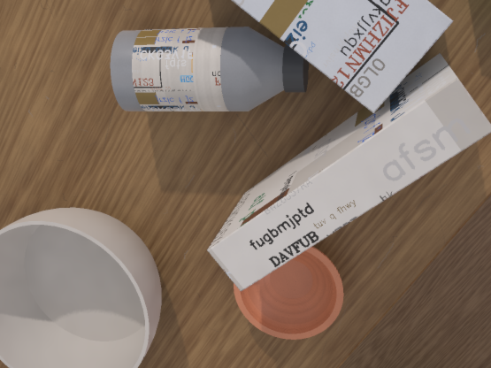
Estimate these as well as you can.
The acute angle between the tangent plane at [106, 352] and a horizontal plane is 71°.
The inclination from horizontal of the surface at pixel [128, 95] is 29°.
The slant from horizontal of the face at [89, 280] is 0°.
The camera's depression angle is 69°.
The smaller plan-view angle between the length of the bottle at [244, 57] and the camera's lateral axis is 2°.
